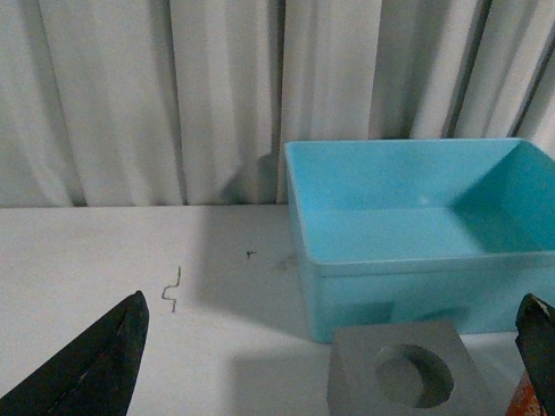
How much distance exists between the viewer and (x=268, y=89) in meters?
0.535

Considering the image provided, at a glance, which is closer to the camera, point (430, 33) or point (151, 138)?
point (430, 33)

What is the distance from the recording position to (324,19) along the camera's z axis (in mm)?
479

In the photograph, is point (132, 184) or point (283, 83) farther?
point (132, 184)

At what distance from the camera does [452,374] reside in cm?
29.5

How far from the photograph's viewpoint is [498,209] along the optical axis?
61.3cm

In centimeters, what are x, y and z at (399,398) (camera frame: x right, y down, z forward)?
(7.9, 12.3, 29.3)

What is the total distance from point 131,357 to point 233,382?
320 mm

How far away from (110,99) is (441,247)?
16.99 inches

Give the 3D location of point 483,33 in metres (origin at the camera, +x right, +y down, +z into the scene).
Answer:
(0.244, -0.206, 0.528)

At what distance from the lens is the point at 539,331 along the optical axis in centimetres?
9.2

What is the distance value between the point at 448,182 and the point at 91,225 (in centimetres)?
47.1

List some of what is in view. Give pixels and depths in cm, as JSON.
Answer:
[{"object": "round-recess cube", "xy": [406, 400], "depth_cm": 29.2}]

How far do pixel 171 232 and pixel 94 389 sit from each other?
1.686ft

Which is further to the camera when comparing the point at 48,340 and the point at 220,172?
the point at 220,172

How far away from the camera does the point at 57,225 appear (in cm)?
59.3

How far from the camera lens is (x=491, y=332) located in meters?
0.434

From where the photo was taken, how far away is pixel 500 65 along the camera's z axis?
53.5 centimetres
